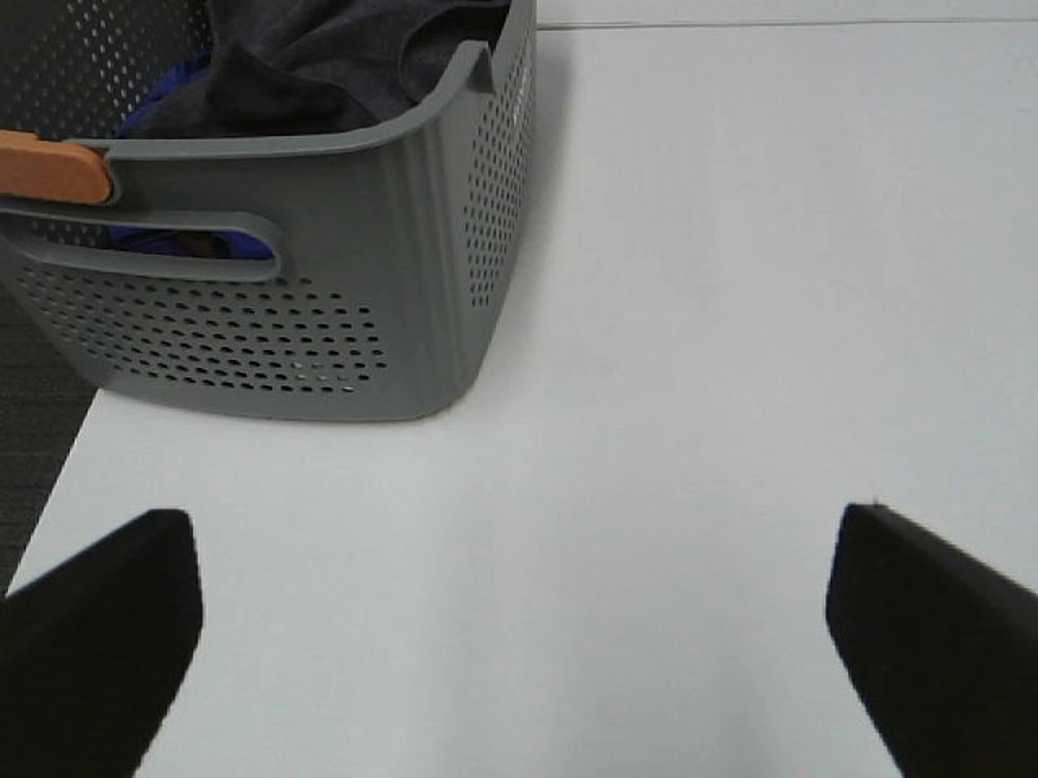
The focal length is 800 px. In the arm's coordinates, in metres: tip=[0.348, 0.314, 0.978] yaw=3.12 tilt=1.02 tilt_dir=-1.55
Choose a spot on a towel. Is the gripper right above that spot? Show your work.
Towel: pixel (349, 55)
Going straight down, the gripper lands: below the picture
Offset right in the picture ~ -0.110 m
Offset up in the picture ~ 0.402 m
Picture right, in the arm's axes = (cos(yaw), sin(yaw)) = (cos(3.12), sin(3.12)) = (-1.000, 0.022)
Picture up, in the arm's axes = (-sin(yaw), cos(yaw)) = (-0.022, -1.000)
Move = offset right * picture right + offset up * picture up = -0.110 * (-1.000, 0.022) + 0.402 * (-0.022, -1.000) = (0.101, -0.404) m
Goal = tip + move = (0.348, 0.314) + (0.101, -0.404) = (0.449, -0.090) m
Distance to move = sqrt(0.101**2 + (-0.404)**2) = 0.416 m
Lined up (within 0.02 m)? 0.416 >= 0.02, so no
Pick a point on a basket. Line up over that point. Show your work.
Basket: pixel (326, 324)
Going straight down, the gripper lands: below the picture
Offset right in the picture ~ -0.092 m
Offset up in the picture ~ 0.185 m
Picture right, in the arm's axes = (cos(yaw), sin(yaw)) = (cos(3.12), sin(3.12)) = (-1.000, 0.022)
Picture up, in the arm's axes = (-sin(yaw), cos(yaw)) = (-0.022, -1.000)
Move = offset right * picture right + offset up * picture up = -0.092 * (-1.000, 0.022) + 0.185 * (-0.022, -1.000) = (0.088, -0.187) m
Goal = tip + move = (0.348, 0.314) + (0.088, -0.187) = (0.436, 0.127) m
Distance to move = sqrt(0.088**2 + (-0.187)**2) = 0.207 m
Lined up to begin with (within 0.02 m)? 0.207 >= 0.02, so no
